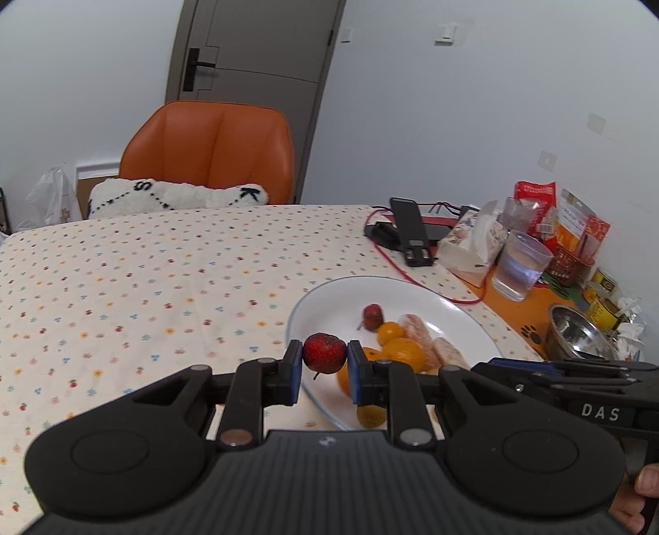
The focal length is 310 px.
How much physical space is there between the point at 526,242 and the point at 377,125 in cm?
102.8

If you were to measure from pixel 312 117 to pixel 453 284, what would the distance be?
5.224 feet

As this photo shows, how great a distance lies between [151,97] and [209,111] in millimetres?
860

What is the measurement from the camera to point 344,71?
1.394m

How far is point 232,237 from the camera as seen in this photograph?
41.7cm

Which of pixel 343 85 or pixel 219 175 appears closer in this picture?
pixel 219 175

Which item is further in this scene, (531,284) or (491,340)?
(531,284)

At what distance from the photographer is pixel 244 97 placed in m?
1.410

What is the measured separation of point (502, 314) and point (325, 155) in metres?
1.471

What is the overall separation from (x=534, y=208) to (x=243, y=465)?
73.6 centimetres

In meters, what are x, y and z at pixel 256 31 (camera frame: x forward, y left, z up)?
(1.199, 0.368, 1.282)

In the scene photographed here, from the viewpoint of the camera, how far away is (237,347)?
10.10 inches

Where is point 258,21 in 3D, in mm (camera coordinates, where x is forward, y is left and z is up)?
(1168, 357, 1335)

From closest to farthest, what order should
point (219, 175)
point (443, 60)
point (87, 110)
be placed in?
point (219, 175) < point (443, 60) < point (87, 110)

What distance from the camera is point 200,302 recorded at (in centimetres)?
29.2

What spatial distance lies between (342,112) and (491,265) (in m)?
1.318

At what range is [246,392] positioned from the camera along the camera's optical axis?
0.081 m

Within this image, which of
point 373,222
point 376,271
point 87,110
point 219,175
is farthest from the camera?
point 87,110

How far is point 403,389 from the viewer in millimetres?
84

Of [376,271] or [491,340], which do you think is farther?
[376,271]

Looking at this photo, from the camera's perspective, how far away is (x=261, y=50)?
4.210 ft

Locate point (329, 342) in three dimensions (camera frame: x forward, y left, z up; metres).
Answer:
(0.143, -0.001, -0.032)

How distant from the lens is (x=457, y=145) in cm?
93.8
